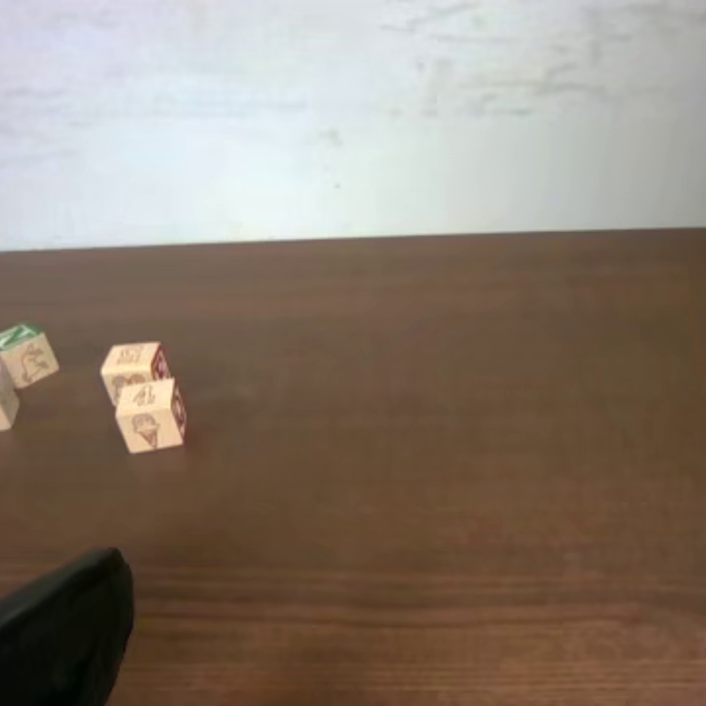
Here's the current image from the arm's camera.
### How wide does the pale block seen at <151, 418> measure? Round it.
4 cm

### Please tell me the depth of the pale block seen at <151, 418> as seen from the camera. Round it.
36 cm

